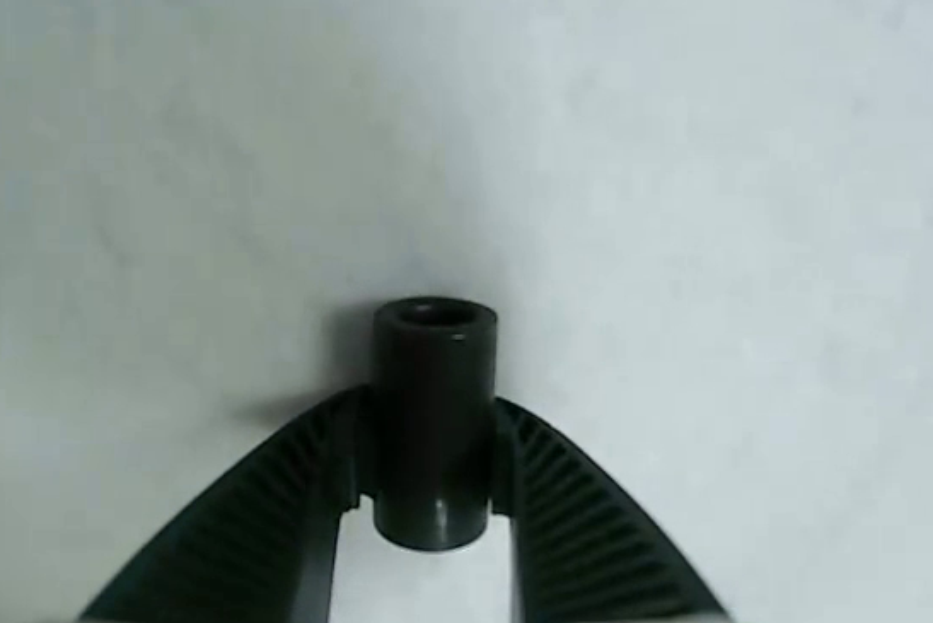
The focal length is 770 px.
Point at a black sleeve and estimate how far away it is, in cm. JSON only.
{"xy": [434, 400], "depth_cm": 11.8}
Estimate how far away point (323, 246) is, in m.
0.129
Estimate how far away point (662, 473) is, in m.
0.148
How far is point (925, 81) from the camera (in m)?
0.120
